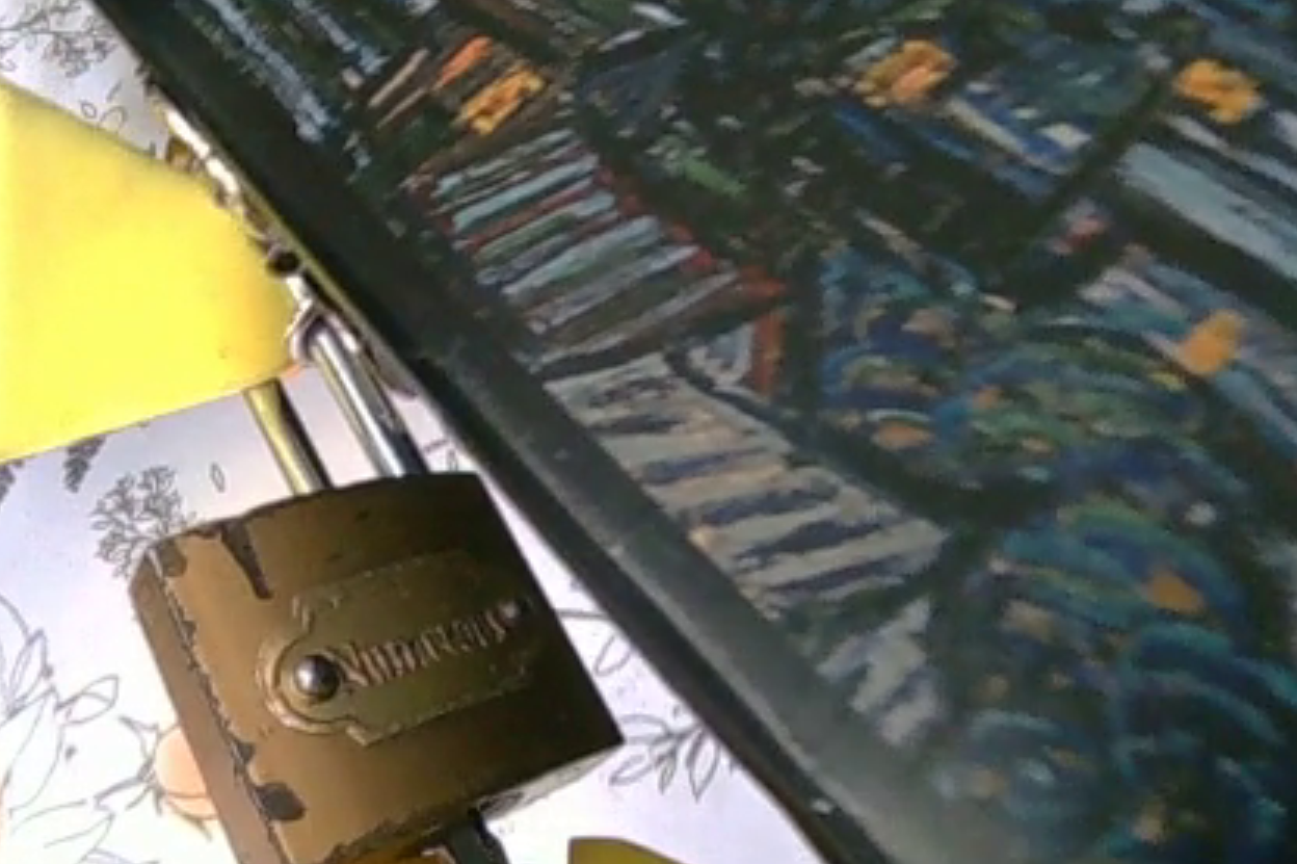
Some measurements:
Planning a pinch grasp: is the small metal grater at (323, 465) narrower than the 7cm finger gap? small metal grater not visible
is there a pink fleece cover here no
